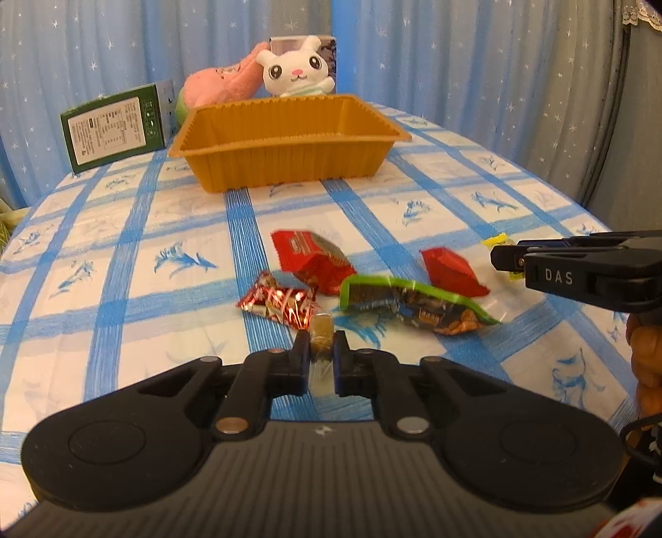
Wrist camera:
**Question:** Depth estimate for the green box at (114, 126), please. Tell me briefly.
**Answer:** The green box at (114, 126) appears at a camera distance of 16.7 in.

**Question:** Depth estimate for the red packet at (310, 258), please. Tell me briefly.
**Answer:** The red packet at (310, 258) appears at a camera distance of 7.5 in.

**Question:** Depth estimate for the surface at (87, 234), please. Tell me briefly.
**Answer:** The surface at (87, 234) appears at a camera distance of 11.0 in.

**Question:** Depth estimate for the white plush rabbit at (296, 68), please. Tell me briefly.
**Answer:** The white plush rabbit at (296, 68) appears at a camera distance of 18.7 in.

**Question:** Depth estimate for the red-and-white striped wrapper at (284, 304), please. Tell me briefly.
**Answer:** The red-and-white striped wrapper at (284, 304) appears at a camera distance of 7.7 in.

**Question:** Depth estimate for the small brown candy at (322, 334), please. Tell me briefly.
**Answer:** The small brown candy at (322, 334) appears at a camera distance of 5.7 in.

